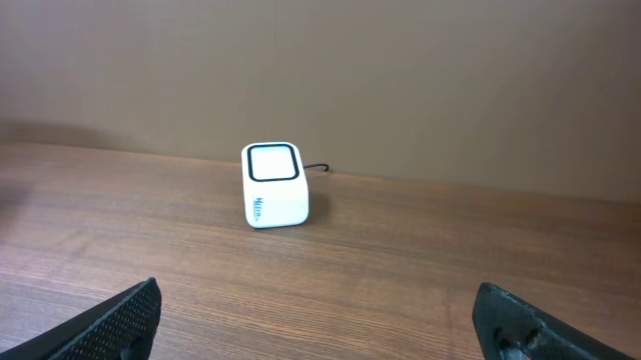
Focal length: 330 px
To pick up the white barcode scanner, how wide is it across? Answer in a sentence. It's about 3.5 inches across.
